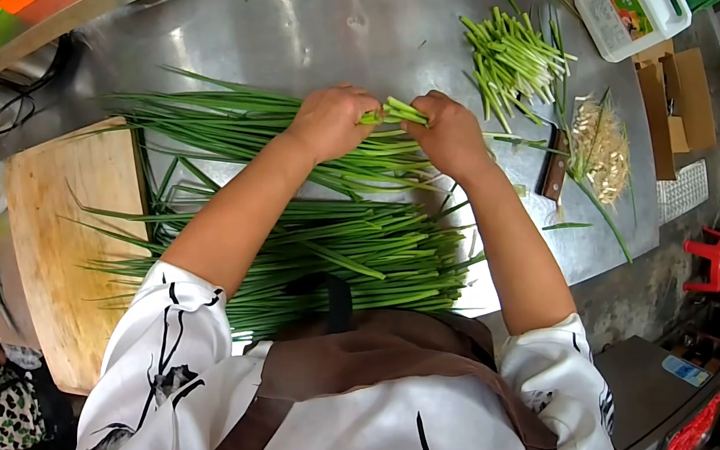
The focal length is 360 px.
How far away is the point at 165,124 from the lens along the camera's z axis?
0.473 meters

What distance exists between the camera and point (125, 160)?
463 millimetres

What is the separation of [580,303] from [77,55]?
2.034 meters

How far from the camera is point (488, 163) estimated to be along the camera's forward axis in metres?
0.376

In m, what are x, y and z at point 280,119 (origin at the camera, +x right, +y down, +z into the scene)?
(-0.113, -0.153, 0.500)

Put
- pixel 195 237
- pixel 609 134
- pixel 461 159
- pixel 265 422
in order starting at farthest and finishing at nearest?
pixel 609 134
pixel 461 159
pixel 195 237
pixel 265 422

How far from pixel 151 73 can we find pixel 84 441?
0.547 m

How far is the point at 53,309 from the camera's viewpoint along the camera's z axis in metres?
0.480

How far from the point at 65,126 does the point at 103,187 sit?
24.8 cm

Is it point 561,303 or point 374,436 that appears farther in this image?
point 561,303

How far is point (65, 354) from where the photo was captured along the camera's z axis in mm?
486

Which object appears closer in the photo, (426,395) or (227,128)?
(426,395)

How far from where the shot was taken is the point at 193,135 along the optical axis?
1.555 ft

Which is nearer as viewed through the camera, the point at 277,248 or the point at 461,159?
the point at 461,159

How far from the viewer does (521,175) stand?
21.03 inches

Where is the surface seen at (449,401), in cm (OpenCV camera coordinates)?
(6.9, 12.8, 23.8)

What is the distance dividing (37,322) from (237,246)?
0.552 meters

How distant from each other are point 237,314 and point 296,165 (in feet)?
0.817

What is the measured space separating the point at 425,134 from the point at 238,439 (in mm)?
350

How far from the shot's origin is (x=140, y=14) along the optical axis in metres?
0.463

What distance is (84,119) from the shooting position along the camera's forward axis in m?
0.515

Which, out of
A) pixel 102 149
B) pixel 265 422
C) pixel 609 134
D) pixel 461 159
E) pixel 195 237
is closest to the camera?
pixel 265 422

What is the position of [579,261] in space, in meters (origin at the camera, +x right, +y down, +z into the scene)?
(0.398, 0.076, 0.567)
